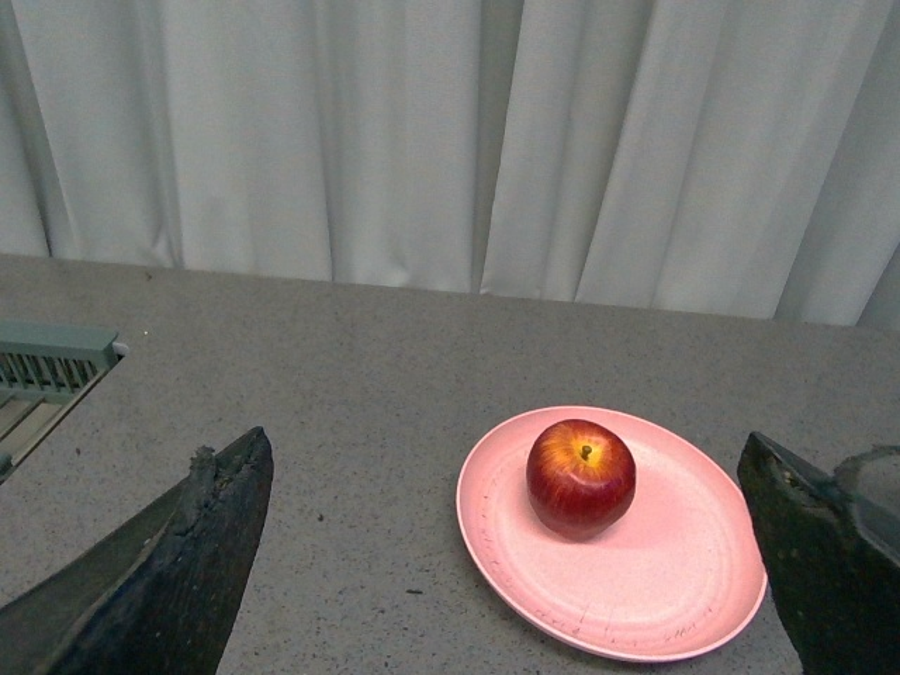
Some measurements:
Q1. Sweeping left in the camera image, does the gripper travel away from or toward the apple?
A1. away from

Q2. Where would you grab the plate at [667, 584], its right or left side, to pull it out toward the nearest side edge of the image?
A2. right

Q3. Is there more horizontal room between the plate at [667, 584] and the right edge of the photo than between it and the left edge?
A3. no

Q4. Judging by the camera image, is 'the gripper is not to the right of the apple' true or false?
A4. true

